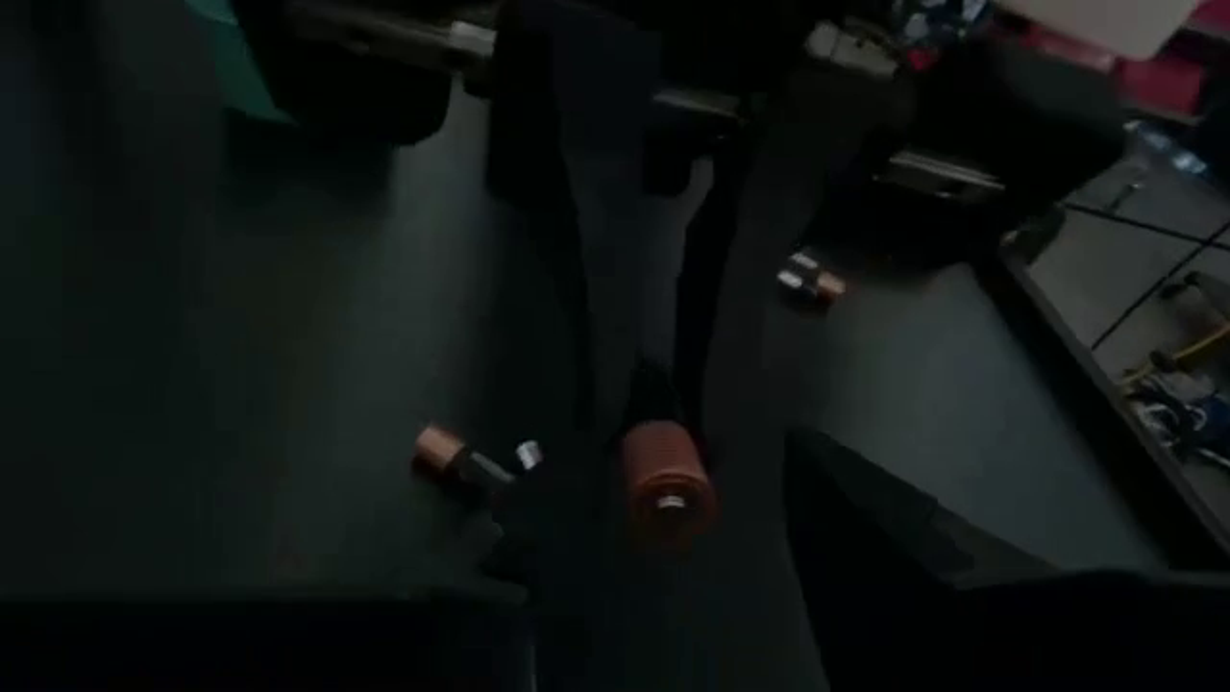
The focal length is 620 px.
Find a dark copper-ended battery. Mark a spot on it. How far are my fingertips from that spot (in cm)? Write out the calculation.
Where the fingertips would meet: at (681, 454), depth ≈ 10.9 cm
Dark copper-ended battery: at (673, 500), depth ≈ 9.5 cm
Ahead = object depth − fingertip depth = 9.5 − 10.9 = -1.4 cm
Right of the fingertips ≈ -0.2 cm
Down from the fingertips ≈ 0.5 cm
Straight-line distance = √(ahead² + right² + down²) = √((-1.4)² + (-0.2)² + 0.5²) = 1.5 cm
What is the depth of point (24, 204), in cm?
27.0
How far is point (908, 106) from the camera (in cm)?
13.7
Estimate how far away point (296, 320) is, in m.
0.27
